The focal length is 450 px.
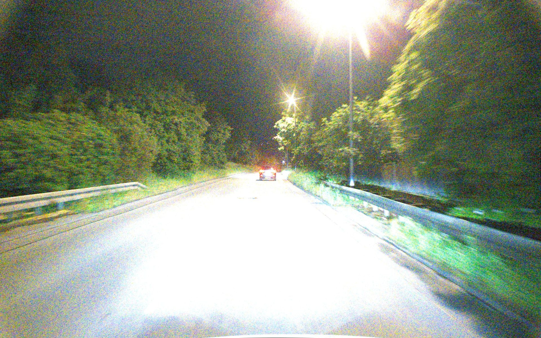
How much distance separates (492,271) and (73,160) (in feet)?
40.4

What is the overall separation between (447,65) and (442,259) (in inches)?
120

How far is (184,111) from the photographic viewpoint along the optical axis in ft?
103

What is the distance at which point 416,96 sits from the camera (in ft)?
23.2

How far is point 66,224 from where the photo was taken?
1120 cm

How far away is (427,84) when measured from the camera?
21.8 ft

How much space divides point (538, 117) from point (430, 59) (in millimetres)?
2842

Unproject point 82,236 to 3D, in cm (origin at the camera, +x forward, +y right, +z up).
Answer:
(946, -401, -139)

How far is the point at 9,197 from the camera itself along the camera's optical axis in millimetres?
10488

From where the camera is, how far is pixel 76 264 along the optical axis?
6.90m

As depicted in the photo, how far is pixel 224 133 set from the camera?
52.7m

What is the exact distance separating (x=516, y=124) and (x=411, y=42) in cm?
308

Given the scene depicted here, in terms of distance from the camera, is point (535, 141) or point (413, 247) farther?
point (413, 247)

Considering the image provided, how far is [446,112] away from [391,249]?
8.87ft

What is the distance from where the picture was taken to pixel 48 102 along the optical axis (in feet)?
67.4

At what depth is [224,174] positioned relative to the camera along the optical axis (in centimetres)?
5529

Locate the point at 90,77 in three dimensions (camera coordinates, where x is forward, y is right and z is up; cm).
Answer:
(6488, -2635, 1210)

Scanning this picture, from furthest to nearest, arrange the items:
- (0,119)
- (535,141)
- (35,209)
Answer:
(0,119)
(35,209)
(535,141)

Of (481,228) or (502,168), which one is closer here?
(502,168)

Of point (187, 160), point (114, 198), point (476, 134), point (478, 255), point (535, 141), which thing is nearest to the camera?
point (535, 141)

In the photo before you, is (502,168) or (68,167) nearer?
(502,168)

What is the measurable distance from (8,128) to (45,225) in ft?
8.15

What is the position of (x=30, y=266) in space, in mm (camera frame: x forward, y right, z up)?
(6700, -3600, -1409)
